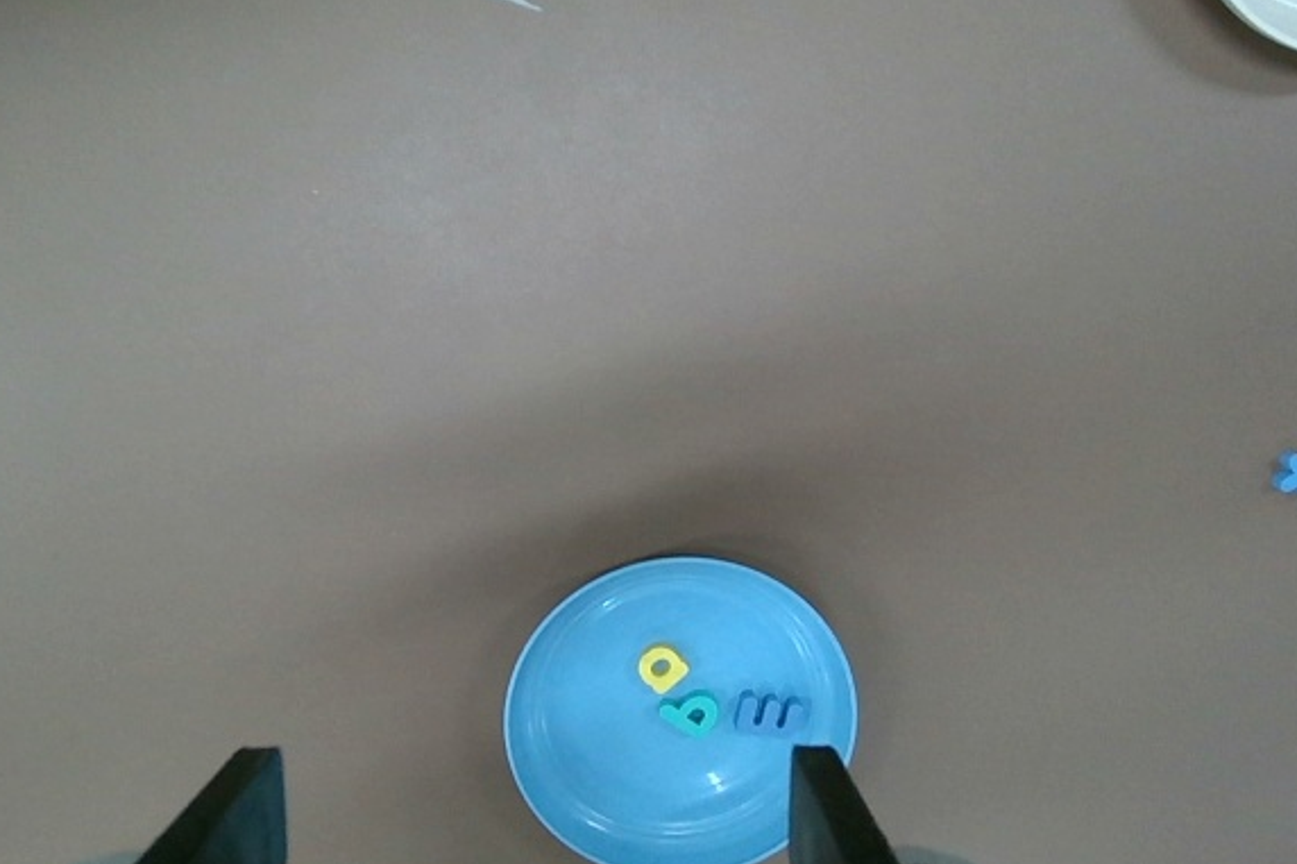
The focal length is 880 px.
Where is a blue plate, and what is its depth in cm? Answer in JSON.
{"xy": [665, 692], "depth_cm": 50.7}
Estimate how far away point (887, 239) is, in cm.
46.5
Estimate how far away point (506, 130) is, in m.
0.452
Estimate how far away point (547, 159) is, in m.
0.455
